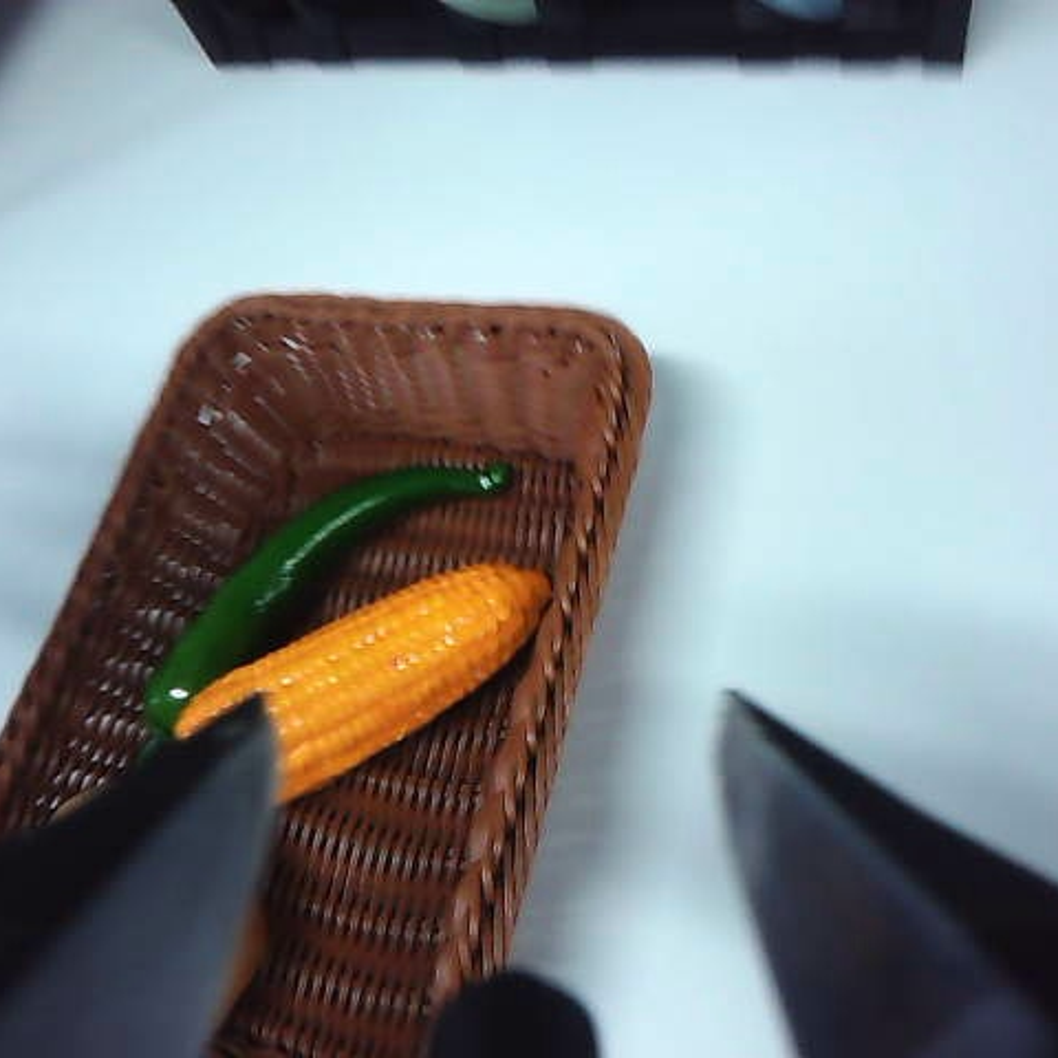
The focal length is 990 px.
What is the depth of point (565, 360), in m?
0.359
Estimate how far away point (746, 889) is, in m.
0.119
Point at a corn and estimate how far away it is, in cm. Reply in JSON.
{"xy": [351, 688], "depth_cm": 32.5}
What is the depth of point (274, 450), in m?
0.427
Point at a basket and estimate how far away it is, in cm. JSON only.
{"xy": [292, 397], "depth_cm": 42.4}
